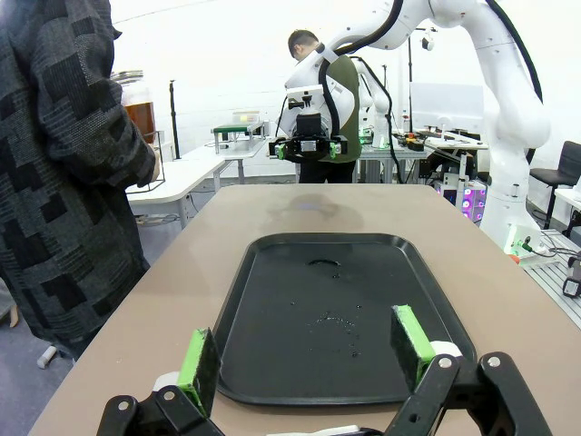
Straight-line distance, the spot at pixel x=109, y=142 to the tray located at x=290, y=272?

309 mm

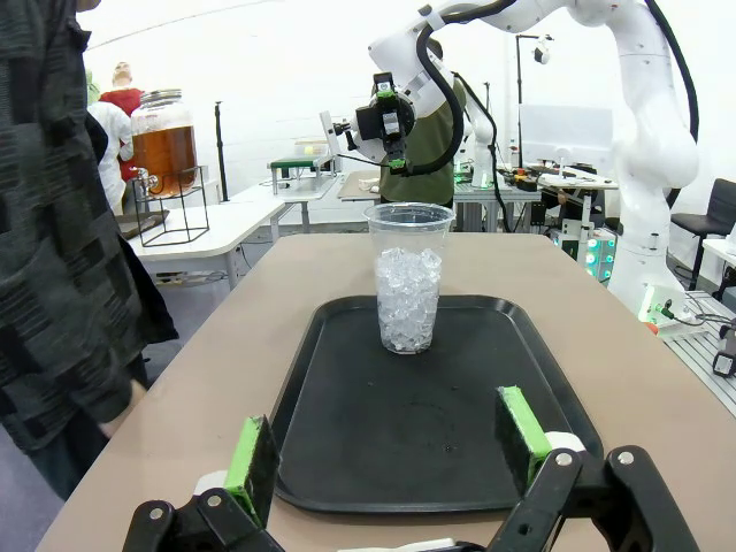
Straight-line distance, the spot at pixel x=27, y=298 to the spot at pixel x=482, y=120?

2271 mm

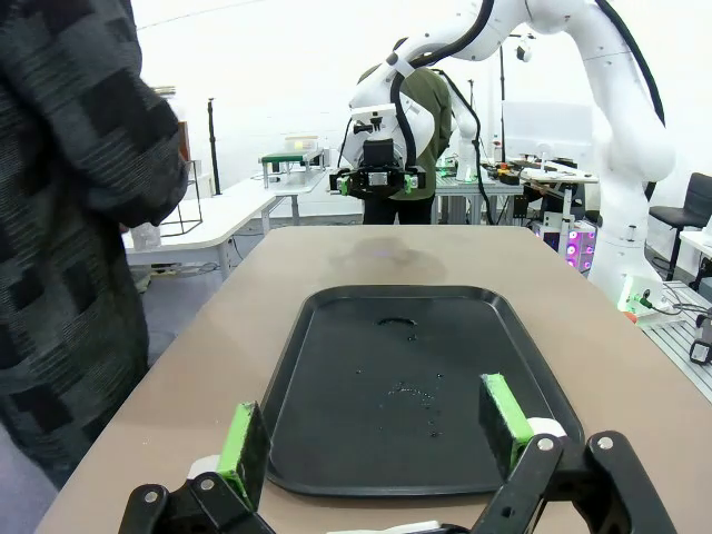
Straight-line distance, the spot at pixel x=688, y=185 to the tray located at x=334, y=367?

3132 mm

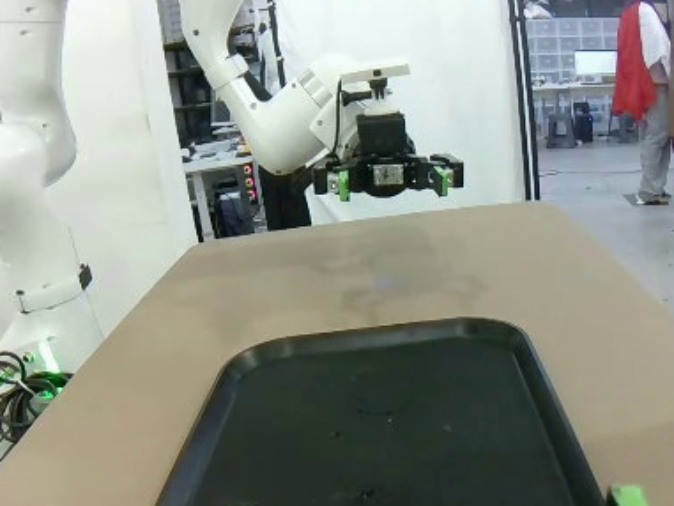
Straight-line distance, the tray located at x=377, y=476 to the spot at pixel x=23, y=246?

628 mm

